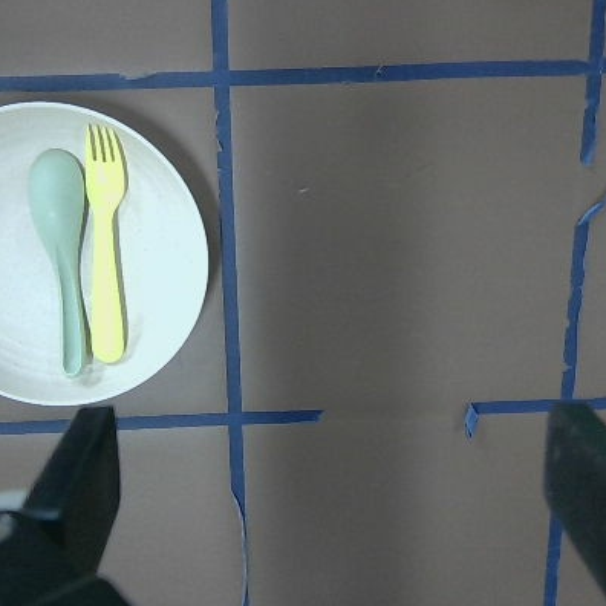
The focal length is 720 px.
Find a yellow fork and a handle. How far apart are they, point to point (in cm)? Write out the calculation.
Yellow fork: pixel (104, 152), depth: about 44.6 cm
Handle: pixel (107, 326), depth: about 47.5 cm
Gap across the image: about 11.2 cm
Depth gap = 47.5 - 44.6 = 2.9 cm
Distance = sqrt(gap across the image^2 + depth gap^2) = sqrt(11.2^2 + 2.9^2) = 11.6 cm
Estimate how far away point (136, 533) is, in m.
0.53
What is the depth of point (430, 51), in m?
0.45
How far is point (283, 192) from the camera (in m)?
0.47
